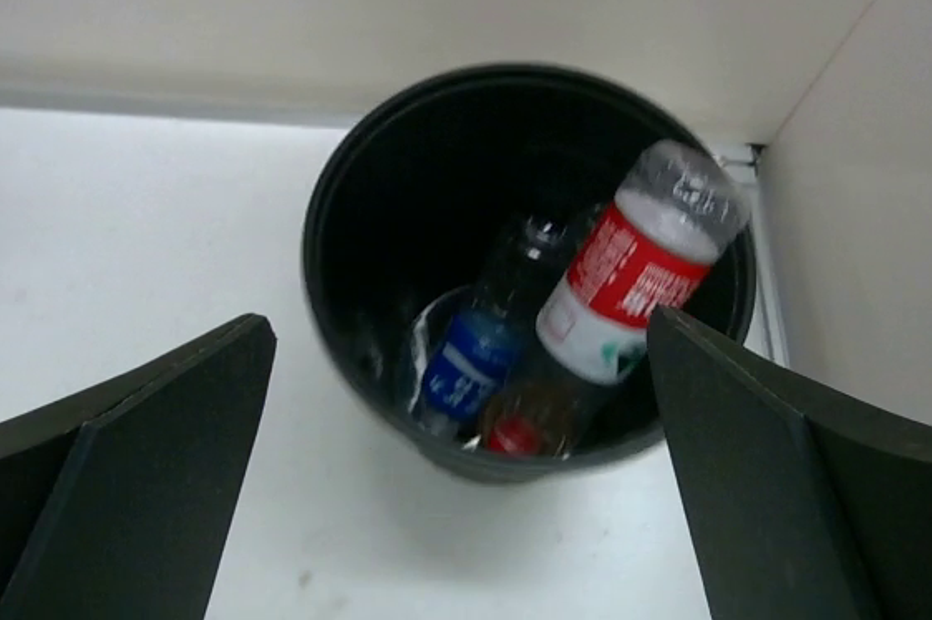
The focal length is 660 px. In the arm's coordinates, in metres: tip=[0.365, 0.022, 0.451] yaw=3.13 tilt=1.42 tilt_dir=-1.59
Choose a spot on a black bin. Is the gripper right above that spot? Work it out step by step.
Black bin: at (480, 145)
Where the gripper would land: (450, 545)
Offset right in the picture ≈ 0.014 m
Offset up in the picture ≈ 0.220 m
Picture right, in the arm's axes = (cos(yaw), sin(yaw)) = (cos(3.13), sin(3.13)) = (-1.000, 0.012)
Picture up, in the arm's axes = (-sin(yaw), cos(yaw)) = (-0.012, -1.000)
Move = offset right × picture right + offset up × picture up = 0.014 × (-1.000, 0.012) + 0.220 × (-0.012, -1.000) = (-0.017, -0.220) m
New position = tip + move = (0.365, 0.022) + (-0.017, -0.220) = (0.348, -0.198) m
Distance to move = √((-0.017)² + (-0.220)²) = 0.221 m
Lined up (within 0.02 m)? 0.221 ≥ 0.02, so no
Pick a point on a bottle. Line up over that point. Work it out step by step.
Bottle: at (679, 211)
Where the gripper would land: (450, 545)
Offset right in the picture ≈ 0.111 m
Offset up in the picture ≈ 0.119 m
Picture right, in the arm's axes = (cos(yaw), sin(yaw)) = (cos(3.13), sin(3.13)) = (-1.000, 0.012)
Picture up, in the arm's axes = (-sin(yaw), cos(yaw)) = (-0.012, -1.000)
Move = offset right × picture right + offset up × picture up = 0.111 × (-1.000, 0.012) + 0.119 × (-0.012, -1.000) = (-0.112, -0.118) m
New position = tip + move = (0.365, 0.022) + (-0.112, -0.118) = (0.253, -0.096) m
Distance to move = √((-0.112)² + (-0.118)²) = 0.163 m
Lined up to begin with (within 0.02 m)? 0.163 ≥ 0.02, so no
